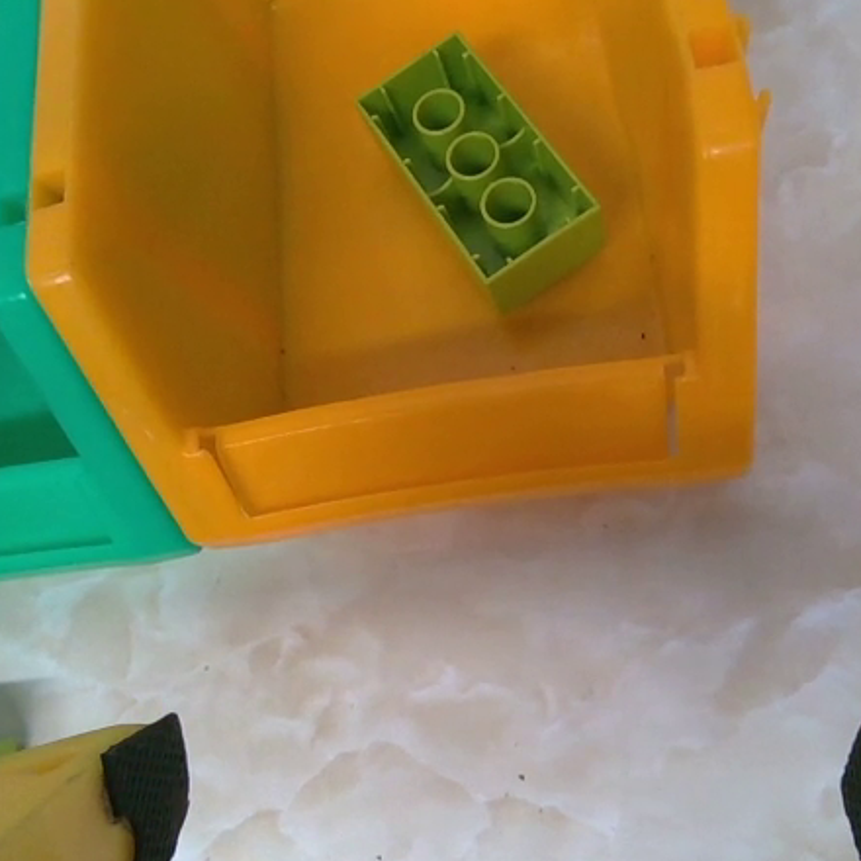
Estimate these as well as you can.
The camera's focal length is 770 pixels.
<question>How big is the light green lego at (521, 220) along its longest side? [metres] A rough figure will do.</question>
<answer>0.07m</answer>
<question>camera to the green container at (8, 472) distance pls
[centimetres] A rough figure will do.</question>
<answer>17cm</answer>
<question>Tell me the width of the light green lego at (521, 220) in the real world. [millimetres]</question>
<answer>31mm</answer>
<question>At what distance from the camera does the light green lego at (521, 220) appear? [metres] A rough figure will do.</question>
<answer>0.18m</answer>
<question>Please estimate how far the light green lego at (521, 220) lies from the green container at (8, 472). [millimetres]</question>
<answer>126mm</answer>
